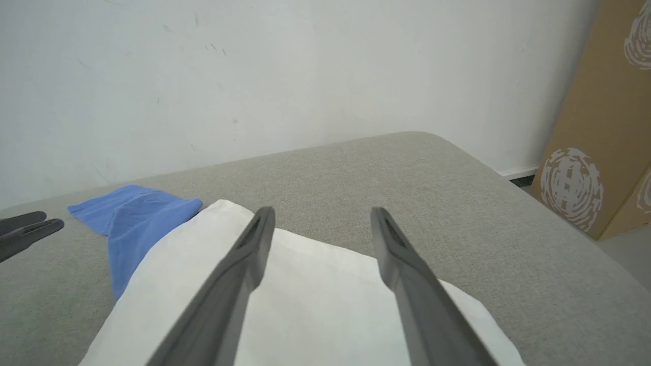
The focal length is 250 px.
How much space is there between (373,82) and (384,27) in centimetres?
11.9

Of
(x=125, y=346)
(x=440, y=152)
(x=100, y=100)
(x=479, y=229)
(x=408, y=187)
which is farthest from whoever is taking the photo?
(x=100, y=100)

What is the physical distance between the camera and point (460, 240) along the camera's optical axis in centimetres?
27.1

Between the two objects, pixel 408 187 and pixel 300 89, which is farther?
pixel 300 89

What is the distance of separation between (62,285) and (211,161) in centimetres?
43.4

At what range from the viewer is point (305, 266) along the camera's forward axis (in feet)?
0.846

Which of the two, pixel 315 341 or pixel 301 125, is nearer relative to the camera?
pixel 315 341

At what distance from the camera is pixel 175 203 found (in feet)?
1.122

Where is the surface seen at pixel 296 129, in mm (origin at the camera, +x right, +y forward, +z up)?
(-70, 652, 138)

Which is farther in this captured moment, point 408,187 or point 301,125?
point 301,125

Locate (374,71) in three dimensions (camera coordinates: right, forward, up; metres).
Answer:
(0.123, 0.597, 0.266)

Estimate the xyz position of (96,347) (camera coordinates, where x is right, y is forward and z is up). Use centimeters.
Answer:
(-19.3, 20.3, -14.1)

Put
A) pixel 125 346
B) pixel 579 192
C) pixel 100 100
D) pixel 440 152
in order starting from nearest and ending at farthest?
pixel 125 346 < pixel 440 152 < pixel 100 100 < pixel 579 192

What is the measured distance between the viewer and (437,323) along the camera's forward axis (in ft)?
0.202

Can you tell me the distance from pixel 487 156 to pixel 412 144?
46.5 cm

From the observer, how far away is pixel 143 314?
8.03 inches

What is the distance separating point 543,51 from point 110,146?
3.738 ft

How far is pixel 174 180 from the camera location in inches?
18.32

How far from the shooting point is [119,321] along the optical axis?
20.8 centimetres

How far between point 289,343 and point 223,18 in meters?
0.575

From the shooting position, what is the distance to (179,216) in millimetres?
301

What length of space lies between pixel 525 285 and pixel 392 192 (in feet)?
0.570

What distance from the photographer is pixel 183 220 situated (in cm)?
29.8
